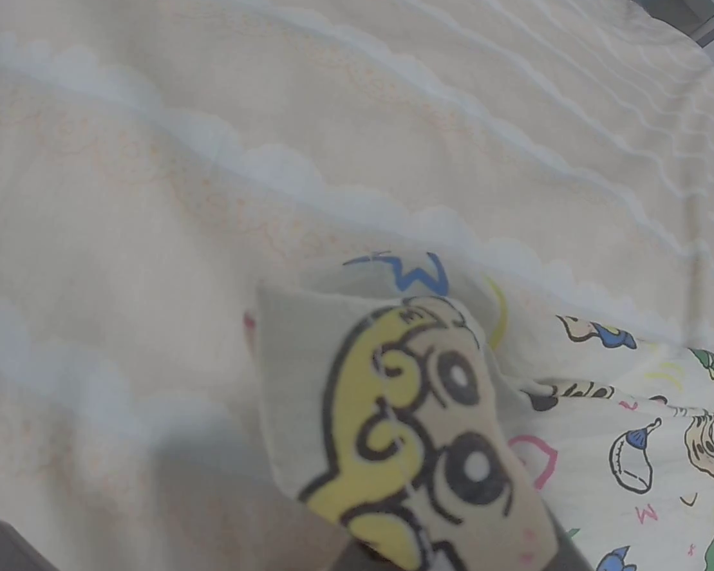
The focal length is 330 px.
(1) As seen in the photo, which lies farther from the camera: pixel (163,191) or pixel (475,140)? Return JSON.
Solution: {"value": "pixel (475,140)"}
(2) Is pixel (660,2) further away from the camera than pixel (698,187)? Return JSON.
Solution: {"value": true}
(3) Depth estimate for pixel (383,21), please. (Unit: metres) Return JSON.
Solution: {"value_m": 0.140}
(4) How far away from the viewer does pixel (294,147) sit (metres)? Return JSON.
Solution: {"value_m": 0.105}
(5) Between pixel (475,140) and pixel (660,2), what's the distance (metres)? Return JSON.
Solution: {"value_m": 1.517}
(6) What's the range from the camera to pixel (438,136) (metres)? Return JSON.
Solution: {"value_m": 0.126}
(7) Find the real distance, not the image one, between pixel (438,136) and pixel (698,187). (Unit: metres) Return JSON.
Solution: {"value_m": 0.324}
